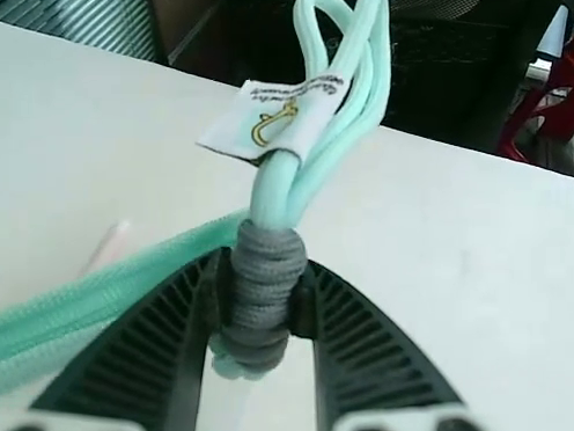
Prompt: How far off is the point at x=403, y=211 from whoever took this picture, in centimetres? No need to be exact.
Response: approximately 37 cm

Prompt: distance from camera to the paper tag at x=274, y=121, in centimetres? No need to be exact.
Response: approximately 14 cm

Prompt: i need the depth for the point at x=240, y=351
Use centimetres. No need to be exact.
Response: approximately 13 cm

Prompt: Report the depth value at the point at x=374, y=329. Use centimetres. No need to be exact.
Response: approximately 10 cm

Prompt: Could you estimate how far the point at x=407, y=421 is from the camera, in centimetres? No need to be exact.
Response: approximately 8 cm

